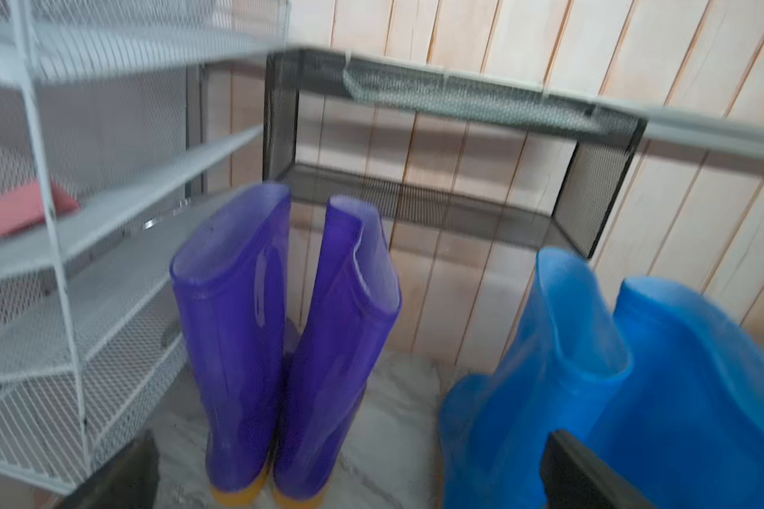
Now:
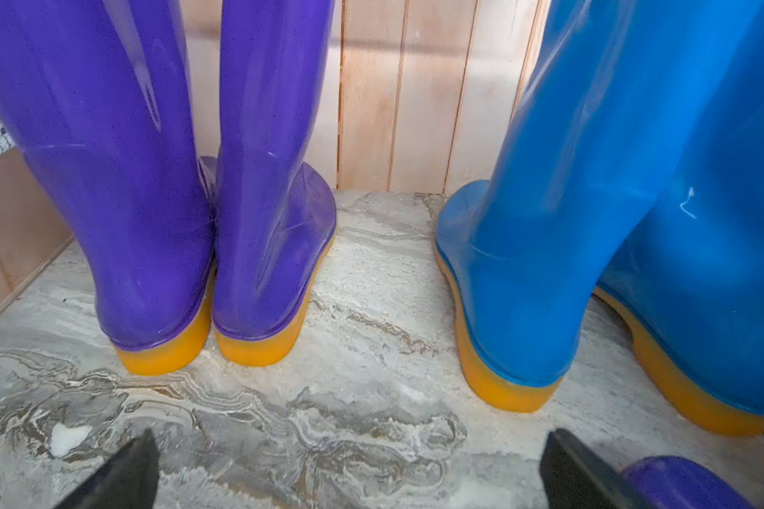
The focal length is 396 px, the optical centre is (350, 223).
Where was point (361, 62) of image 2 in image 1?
[402, 260]
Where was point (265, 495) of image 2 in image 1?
out of view
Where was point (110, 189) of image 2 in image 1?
[237, 413]
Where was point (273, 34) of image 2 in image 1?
[340, 374]
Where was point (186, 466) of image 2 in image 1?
out of view
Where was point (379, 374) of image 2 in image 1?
out of view
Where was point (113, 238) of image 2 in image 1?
[231, 434]
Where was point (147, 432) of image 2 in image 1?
out of view
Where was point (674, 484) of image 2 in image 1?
out of view
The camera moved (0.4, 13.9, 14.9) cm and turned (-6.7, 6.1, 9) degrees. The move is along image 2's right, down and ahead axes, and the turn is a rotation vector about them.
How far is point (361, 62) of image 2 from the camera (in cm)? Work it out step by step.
Same point in image 1: (402, 260)
Lens distortion: small, but non-square pixels can throw off triangulation
Estimated depth ≈ 43.1 cm
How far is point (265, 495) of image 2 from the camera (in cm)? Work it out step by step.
Same point in image 1: out of view, so can't triangulate
Estimated depth ≈ 19.9 cm
